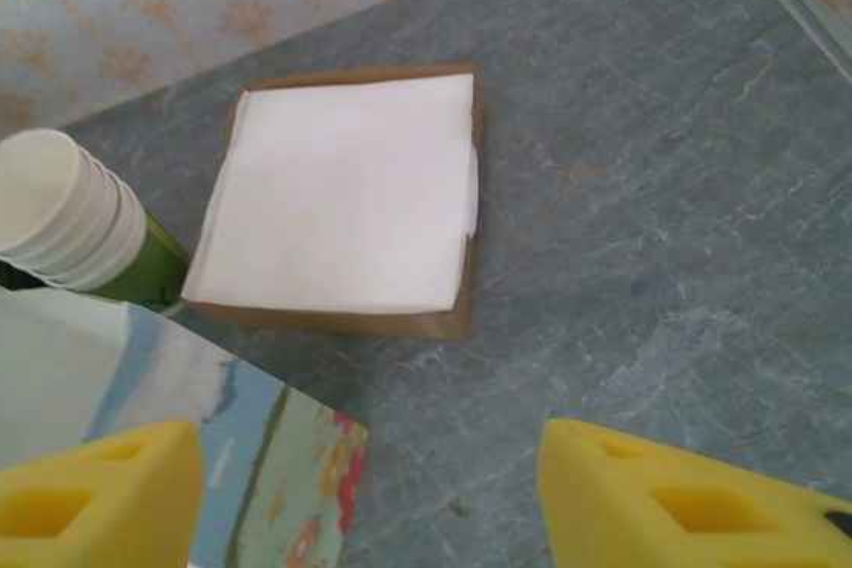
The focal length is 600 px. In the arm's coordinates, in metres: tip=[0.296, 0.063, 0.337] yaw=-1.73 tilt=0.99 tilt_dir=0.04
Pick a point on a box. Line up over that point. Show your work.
Box: at (450, 324)
Spot straight below the gripper: (526, 526)
Offset right in the image ≈ -0.033 m
Offset up in the image ≈ 0.121 m
Image right, in the arm's axes = (cos(yaw), sin(yaw)) = (cos(-1.73), sin(-1.73)) = (-0.159, -0.987)
Image up, in the arm's axes = (-sin(yaw), cos(yaw)) = (0.987, -0.159)
Move = offset right * image right + offset up * image up = -0.033 * (-0.159, -0.987) + 0.121 * (0.987, -0.159) = (0.125, 0.013) m
New position = tip + move = (0.296, 0.063) + (0.125, 0.013) = (0.421, 0.076) m
Distance to move = sqrt(0.125^2 + 0.013^2) = 0.126 m
Lined up before moving (within 0.02 m)? 0.126 >= 0.02, so no
